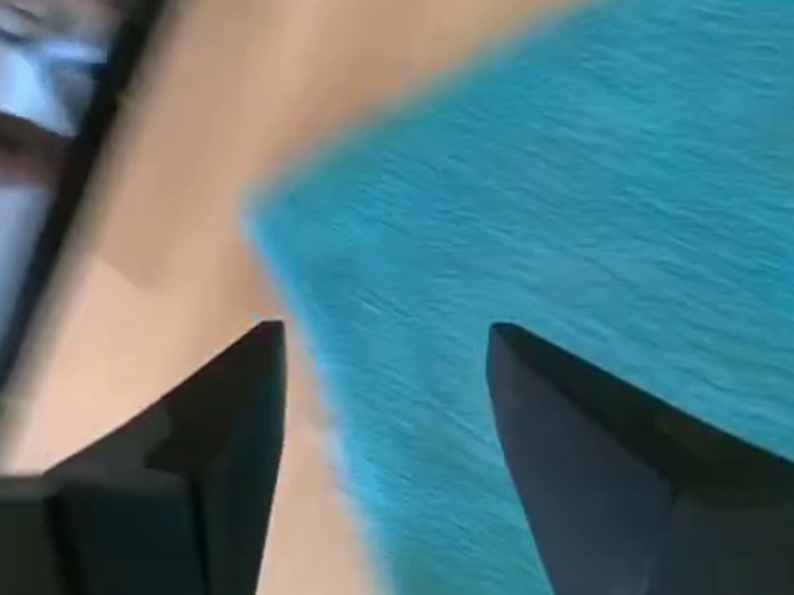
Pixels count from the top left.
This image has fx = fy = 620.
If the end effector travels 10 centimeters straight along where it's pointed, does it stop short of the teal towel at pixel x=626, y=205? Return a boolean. False
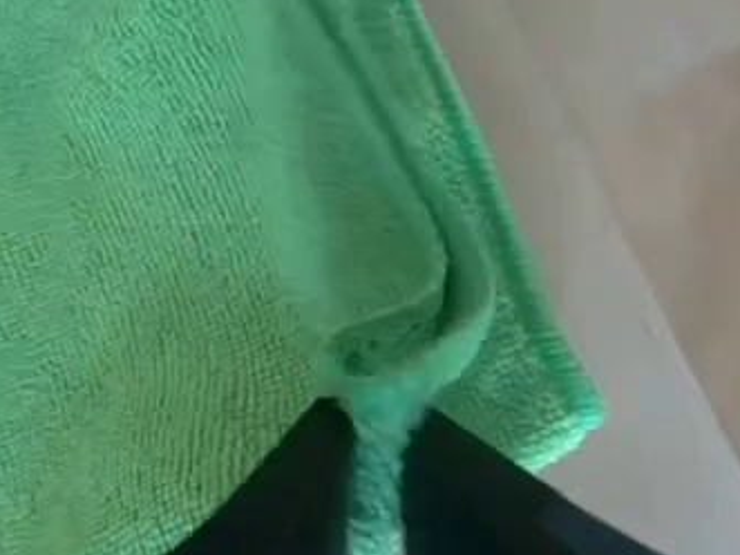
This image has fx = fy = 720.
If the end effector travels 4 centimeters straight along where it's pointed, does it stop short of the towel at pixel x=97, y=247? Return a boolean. True
